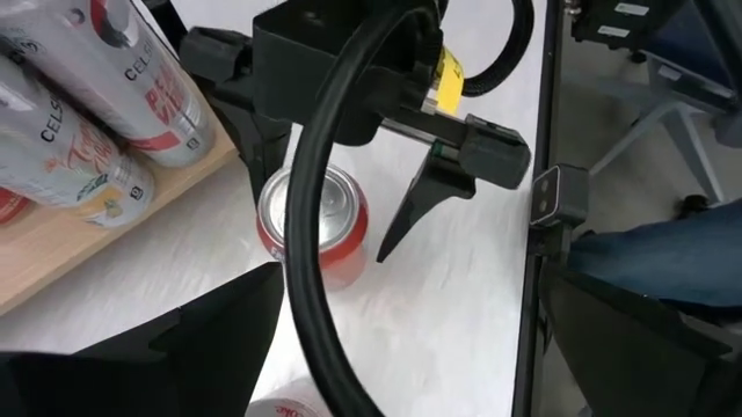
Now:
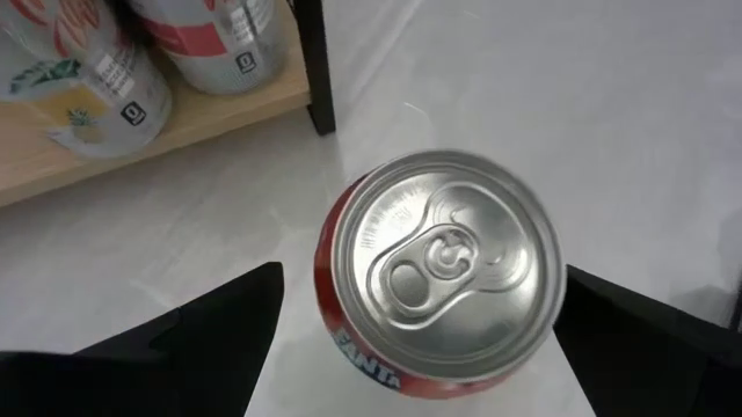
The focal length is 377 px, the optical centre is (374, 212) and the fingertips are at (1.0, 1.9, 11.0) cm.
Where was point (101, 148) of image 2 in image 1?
[121, 218]
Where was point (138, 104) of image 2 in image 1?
[137, 187]
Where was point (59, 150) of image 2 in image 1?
[94, 227]
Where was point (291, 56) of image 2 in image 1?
[217, 128]
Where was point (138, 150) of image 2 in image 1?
[142, 213]
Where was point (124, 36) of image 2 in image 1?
[121, 151]
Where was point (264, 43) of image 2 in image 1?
[200, 128]
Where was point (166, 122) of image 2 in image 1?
[154, 192]
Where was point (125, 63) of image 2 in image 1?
[126, 166]
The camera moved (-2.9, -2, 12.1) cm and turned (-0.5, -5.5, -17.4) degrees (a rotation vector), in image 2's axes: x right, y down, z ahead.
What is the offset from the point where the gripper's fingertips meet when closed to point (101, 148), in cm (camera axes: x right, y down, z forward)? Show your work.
Match in image 1: (121, 218)
Lens distortion: small
With the camera's turn undone = (121, 218) rotated by (0.5, 5.5, 17.4) degrees = (179, 148)
Shift in x = 179 − 101 = 78 px
Pixels from centre = 179 − 374 = -195 px
Depth = (focal length × move right − pixels from centre × move ahead) / shift = (377 × (-2.9) − (-195) × 12.1) / 78 = (-1093.3 − (-2359.5)) / 78 = 1266.2 / 78 = 16.2 cm
Right of the camera ≈ -11.9 cm
Down from the camera ≈ -2.8 cm
From the fingertips = (right, down, depth) − fingertips = (-11.9, -2.8, 16.2) − (1.0, 1.9, 11.0) = (-12.9, -4.7, 5.2) cm
Between the fingers? no
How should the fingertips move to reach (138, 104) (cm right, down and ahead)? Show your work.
Match in image 1: (137, 187)
Lens distortion: small
With the camera's turn undone = (137, 187) rotated by (0.5, 5.5, 17.4) degrees = (201, 124)
Shift in x = 201 − 138 = 63 px
Pixels from centre = 201 − 374 = -173 px
Depth = (focal length × move right − pixels from centre × move ahead) / shift = (377 × (-2.9) − (-173) × 12.1) / 63 = (-1093.3 − (-2093.3)) / 63 = 1000 / 63 = 15.9 cm
Right of the camera ≈ -10.1 cm
Down from the camera ≈ -4.6 cm
From the fingertips = (right, down, depth) − fingertips = (-10.1, -4.6, 15.9) − (1.0, 1.9, 11.0) = (-11.1, -6.5, 4.9) cm
Between the fingers? no
